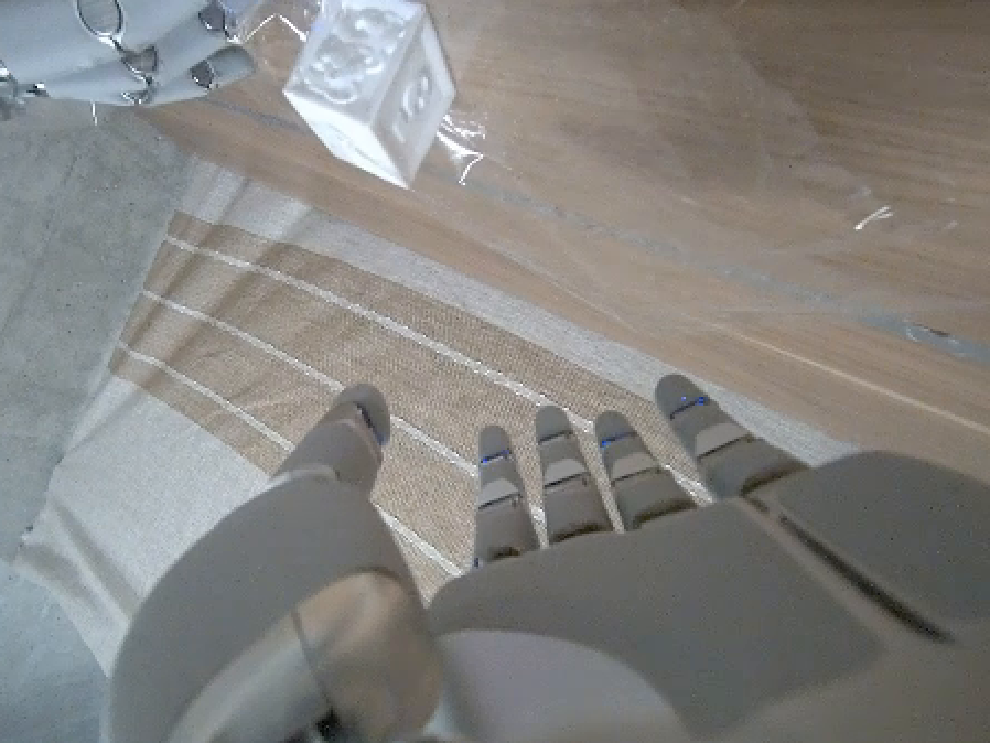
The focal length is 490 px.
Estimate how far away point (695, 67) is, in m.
0.172
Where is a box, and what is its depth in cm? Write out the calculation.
Position in the image: (364, 91)
Edges: (306, 46), (446, 111)
Apparent size = √((446 − 306)² + (111 − 46)²) = 154 px
Physical size ≈ 6.8 cm
Depth = focal length × physical size ÷ apparent size = 490 × 6.8 ÷ 154 = 21.6 cm
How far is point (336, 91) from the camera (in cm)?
21.6
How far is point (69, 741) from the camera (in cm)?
128.4
